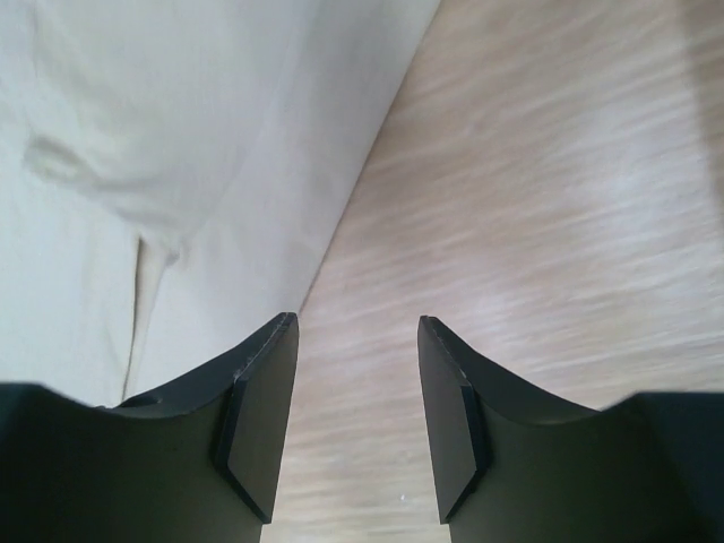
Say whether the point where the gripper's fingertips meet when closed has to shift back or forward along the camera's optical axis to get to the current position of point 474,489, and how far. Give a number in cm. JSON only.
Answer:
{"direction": "back", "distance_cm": 7.4}

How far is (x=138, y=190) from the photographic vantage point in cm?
24.6

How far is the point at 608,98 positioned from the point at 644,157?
1.15 inches

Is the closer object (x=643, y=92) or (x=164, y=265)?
(x=643, y=92)

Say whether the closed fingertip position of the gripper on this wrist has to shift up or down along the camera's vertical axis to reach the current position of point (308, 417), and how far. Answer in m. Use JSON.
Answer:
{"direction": "down", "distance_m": 0.073}

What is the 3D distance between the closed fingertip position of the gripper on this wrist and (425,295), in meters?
0.086

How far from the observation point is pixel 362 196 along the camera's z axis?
0.219 meters

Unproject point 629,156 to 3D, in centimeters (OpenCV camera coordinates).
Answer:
(11.2, -4.8, 18.5)

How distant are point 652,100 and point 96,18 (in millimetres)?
262

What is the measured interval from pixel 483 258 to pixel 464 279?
0.014 metres

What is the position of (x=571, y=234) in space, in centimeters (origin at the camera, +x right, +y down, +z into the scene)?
(9.5, -1.7, 20.1)

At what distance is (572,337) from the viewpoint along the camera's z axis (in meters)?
0.217

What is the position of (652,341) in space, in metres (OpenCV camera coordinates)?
(0.137, 0.033, 0.208)

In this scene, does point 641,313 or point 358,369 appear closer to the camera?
point 641,313

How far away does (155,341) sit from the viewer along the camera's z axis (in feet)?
0.916

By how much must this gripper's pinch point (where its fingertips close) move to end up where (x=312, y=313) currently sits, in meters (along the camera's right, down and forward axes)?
(-0.026, 0.006, 0.098)

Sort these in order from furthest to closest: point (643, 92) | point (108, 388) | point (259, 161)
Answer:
point (108, 388) → point (259, 161) → point (643, 92)

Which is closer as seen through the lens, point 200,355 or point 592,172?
point 592,172

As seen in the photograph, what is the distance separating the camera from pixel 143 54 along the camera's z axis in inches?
8.73

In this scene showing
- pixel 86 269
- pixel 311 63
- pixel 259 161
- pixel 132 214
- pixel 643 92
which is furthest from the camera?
pixel 86 269

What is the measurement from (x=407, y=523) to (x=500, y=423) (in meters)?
0.263

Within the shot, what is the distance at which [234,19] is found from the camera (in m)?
0.205

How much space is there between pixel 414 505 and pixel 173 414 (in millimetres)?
260

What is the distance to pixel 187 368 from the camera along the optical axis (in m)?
0.281

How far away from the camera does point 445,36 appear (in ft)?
0.615

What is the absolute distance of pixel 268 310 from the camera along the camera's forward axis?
254 millimetres

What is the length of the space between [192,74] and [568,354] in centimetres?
23.4
